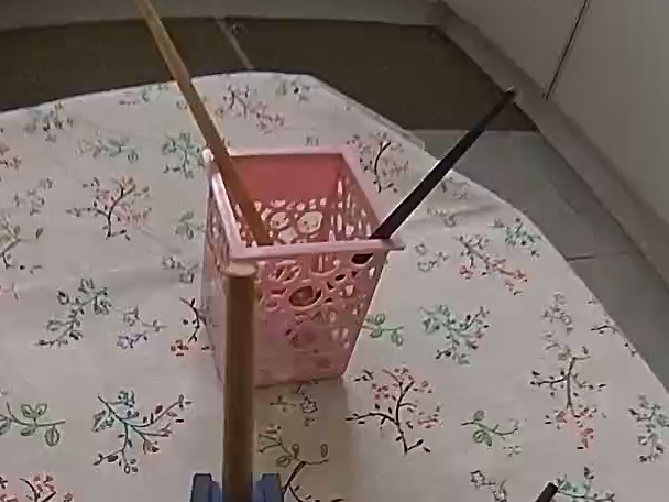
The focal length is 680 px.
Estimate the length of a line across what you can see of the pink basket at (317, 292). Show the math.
True size ≈ 12.0 cm
Edge pixels: (298, 148), (302, 381)
Apparent size = √((302 - 298)² + (381 - 148)²) = 233 px
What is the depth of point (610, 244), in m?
0.943
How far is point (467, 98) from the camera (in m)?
1.163
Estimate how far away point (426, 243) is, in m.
0.455
